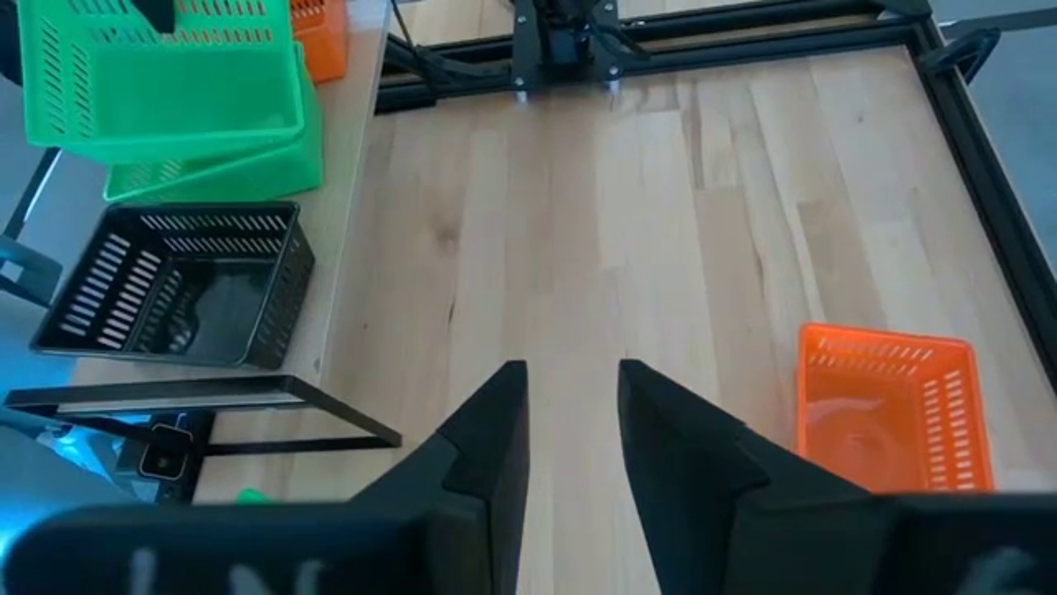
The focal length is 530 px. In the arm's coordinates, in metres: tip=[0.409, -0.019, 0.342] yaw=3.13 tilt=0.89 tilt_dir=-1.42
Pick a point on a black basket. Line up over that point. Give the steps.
Black basket: pixel (185, 288)
Going straight down, the gripper lands at: (624, 538)
Gap right in the image ≈ -0.330 m
Gap up in the image ≈ 0.174 m
Image right, in the arm's axes = (cos(yaw), sin(yaw)) = (cos(3.13), sin(3.13)) = (-1.000, 0.012)
Image up, in the arm's axes = (-sin(yaw), cos(yaw)) = (-0.012, -1.000)
Move = gap right × image right + gap up × image up = -0.330 × (-1.000, 0.012) + 0.174 × (-0.012, -1.000) = (0.328, -0.178) m
Target = tip + move = (0.409, -0.019) + (0.328, -0.178) = (0.737, -0.197) m
Length of the move = √(0.328² + (-0.178)²) = 0.373 m
Lined up to begin with (within 0.02 m)? 0.373 ≥ 0.02, so no
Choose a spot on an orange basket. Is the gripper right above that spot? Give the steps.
Orange basket: pixel (889, 407)
Going straight down, the gripper lands at: (624, 538)
Gap right in the image ≈ 0.214 m
Gap up in the image ≈ 0.091 m
Image right, in the arm's axes = (cos(yaw), sin(yaw)) = (cos(3.13), sin(3.13)) = (-1.000, 0.012)
Image up, in the arm's axes = (-sin(yaw), cos(yaw)) = (-0.012, -1.000)
Move = gap right × image right + gap up × image up = 0.214 × (-1.000, 0.012) + 0.091 × (-0.012, -1.000) = (-0.215, -0.088) m
Target = tip + move = (0.409, -0.019) + (-0.215, -0.088) = (0.194, -0.107) m
Length of the move = √((-0.215)² + (-0.088)²) = 0.232 m
Lined up (within 0.02 m)? 0.232 ≥ 0.02, so no
